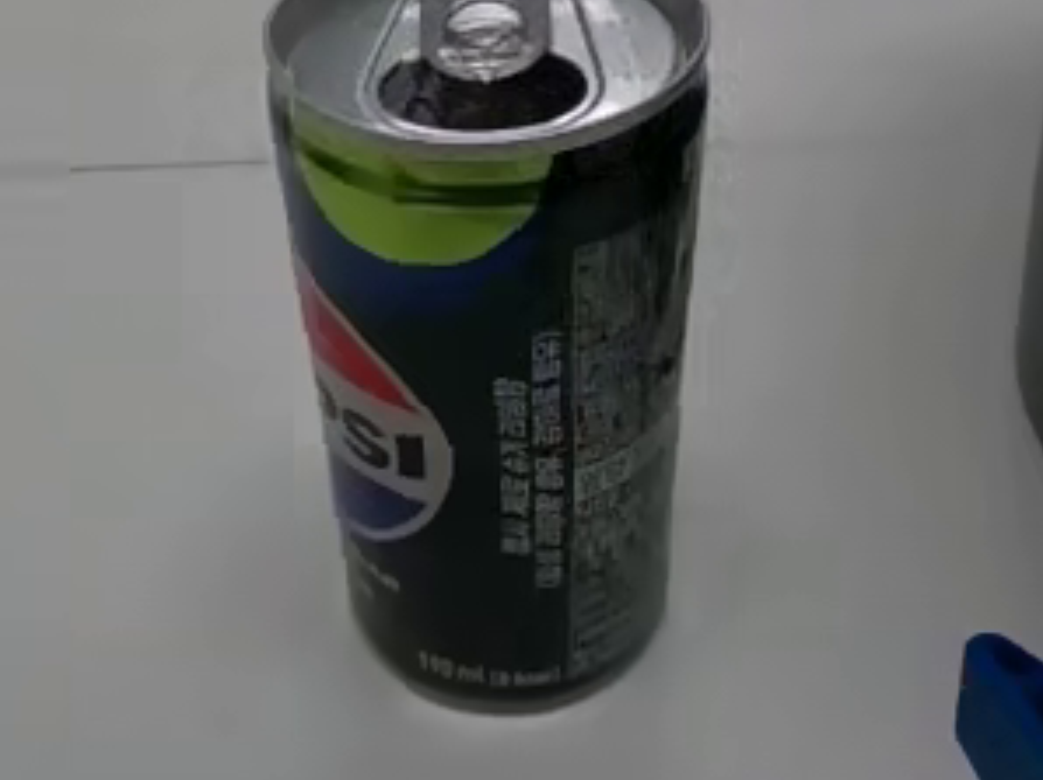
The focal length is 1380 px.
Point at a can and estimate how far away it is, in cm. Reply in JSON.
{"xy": [495, 204], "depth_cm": 14.9}
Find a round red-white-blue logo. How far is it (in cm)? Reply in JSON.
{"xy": [390, 459], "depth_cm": 17.9}
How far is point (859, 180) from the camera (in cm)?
29.7
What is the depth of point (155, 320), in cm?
27.7
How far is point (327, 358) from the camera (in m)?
0.18
